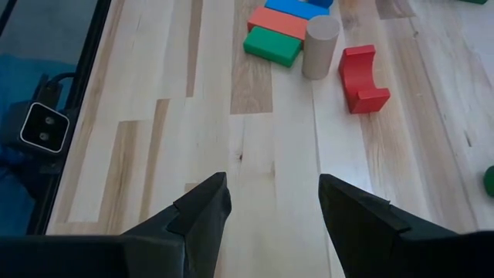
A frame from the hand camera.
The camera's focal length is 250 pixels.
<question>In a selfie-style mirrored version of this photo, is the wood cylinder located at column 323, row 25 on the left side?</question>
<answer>yes</answer>
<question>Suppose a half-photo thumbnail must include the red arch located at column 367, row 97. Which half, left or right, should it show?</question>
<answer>right</answer>
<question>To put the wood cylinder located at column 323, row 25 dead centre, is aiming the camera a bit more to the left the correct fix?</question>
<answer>no</answer>
